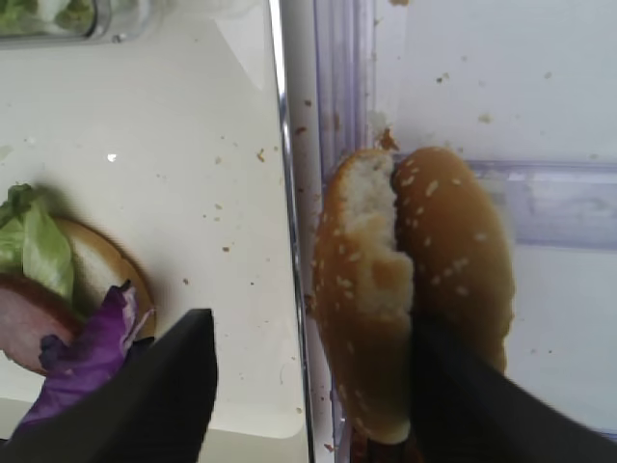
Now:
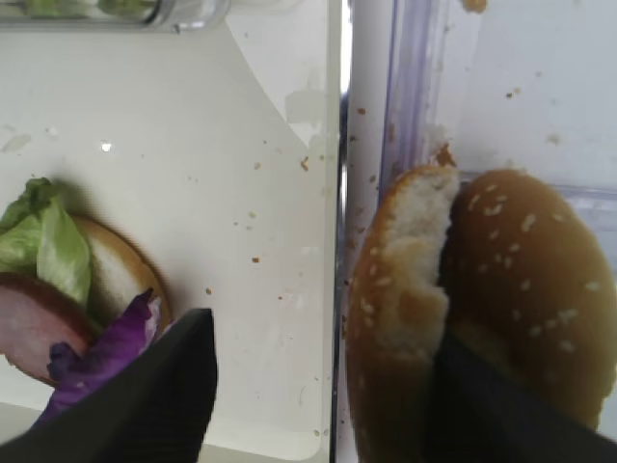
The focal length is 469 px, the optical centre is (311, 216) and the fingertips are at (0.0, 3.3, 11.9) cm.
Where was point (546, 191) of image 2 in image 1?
[452, 161]
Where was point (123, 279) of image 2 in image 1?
[105, 273]
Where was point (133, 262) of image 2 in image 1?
[113, 258]
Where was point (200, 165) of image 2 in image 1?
[166, 163]
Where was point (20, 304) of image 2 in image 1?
[11, 301]
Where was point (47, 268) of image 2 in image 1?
[32, 266]
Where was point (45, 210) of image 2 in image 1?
[27, 213]
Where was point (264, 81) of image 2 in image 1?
[214, 80]
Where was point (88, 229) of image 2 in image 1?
[69, 229]
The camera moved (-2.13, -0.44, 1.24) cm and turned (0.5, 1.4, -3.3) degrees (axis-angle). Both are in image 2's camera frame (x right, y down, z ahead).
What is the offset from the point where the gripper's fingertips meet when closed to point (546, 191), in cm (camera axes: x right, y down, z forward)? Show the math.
Match in image 1: (452, 161)
Lens distortion: small
Corrected for the turn = (452, 161) rotated by (-0.5, -1.4, 3.3) degrees = (442, 173)
Shift in x = 442 - 546 = -104 px
Pixels from centre = 442 - 311 = 131 px
Depth = (focal length * move right - pixels from centre * move ahead) / shift = (469 * (-2.13) - 131 * 1.24) / (-104) = (-998.97 - 162.44) / (-104) = -1161.41 / (-104) = 11.2 cm
Right of the camera = (x - centre x) * depth / focal length = (546 - 311) * 11.2 / 469 = 5.6 cm
Down from the camera = (y - centre y) * depth / focal length = (191 - 216) * 11.2 / 469 = -0.6 cm
From the fingertips = (right, down, depth) - fingertips = (5.6, -0.6, 11.2) - (0.0, 3.3, 11.9) = (5.6, -3.9, -0.7) cm
If I closed now, would that point be between the fingertips? no
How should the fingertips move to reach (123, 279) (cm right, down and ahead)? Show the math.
Match in image 1: (105, 273)
Lens distortion: small
Corrected for the turn = (105, 273) rotated by (-0.5, -1.4, 3.3) degrees = (88, 265)
Shift in x = 88 - 123 = -35 px
Pixels from centre = 88 - 311 = -223 px
Depth = (focal length * move right - pixels from centre * move ahead) / shift = (469 * (-2.13) - (-223) * 1.24) / (-35) = (-998.97 - (-276.52)) / (-35) = -722.45 / (-35) = 20.6 cm
Right of the camera = (x - centre x) * depth / focal length = (123 - 311) * 20.6 / 469 = -8.3 cm
Down from the camera = (y - centre y) * depth / focal length = (279 - 216) * 20.6 / 469 = 2.8 cm
From the fingertips = (right, down, depth) - fingertips = (-8.3, 2.8, 20.6) - (0.0, 3.3, 11.9) = (-8.3, -0.5, 8.7) cm
If I closed now, would that point be between the fingertips? no
